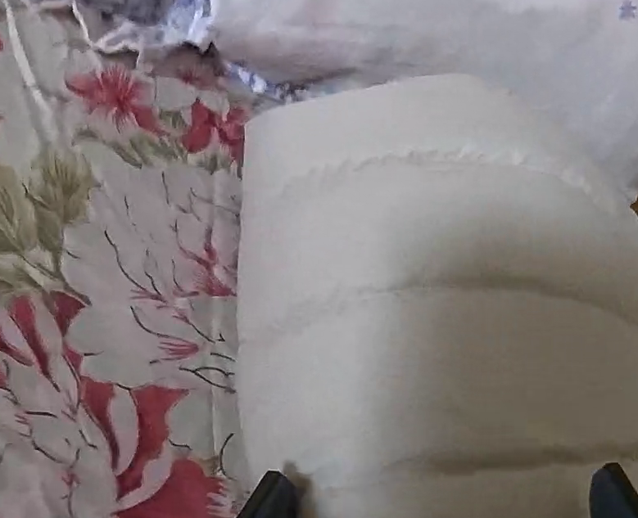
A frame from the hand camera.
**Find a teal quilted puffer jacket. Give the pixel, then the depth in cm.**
not in view

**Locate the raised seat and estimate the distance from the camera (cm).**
no raised seat visible

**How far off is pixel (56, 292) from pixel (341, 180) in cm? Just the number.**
9.8

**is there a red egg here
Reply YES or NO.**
NO

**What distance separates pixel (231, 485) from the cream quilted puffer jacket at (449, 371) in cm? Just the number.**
8.4

